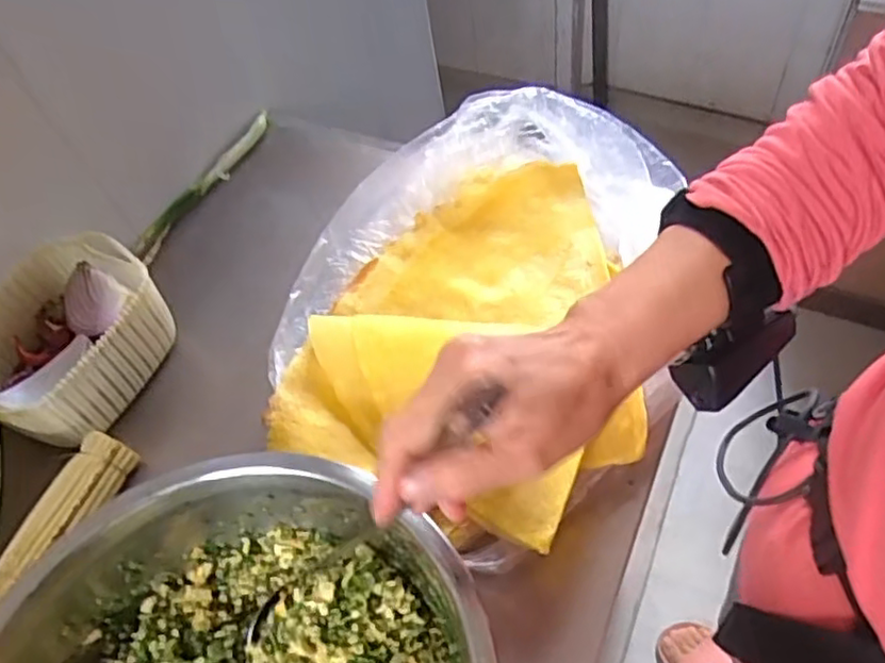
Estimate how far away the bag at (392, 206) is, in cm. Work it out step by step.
Opposite edges: (275, 332), (683, 185)
True size: about 32.9 cm
Size in the image = sqrt((683 - 275)^2 + (332 - 185)^2) = 434 px
Focal length: about 700 px
Depth = focal length * true size / size in the image = 700 * 32.9 / 434 = 53.1 cm
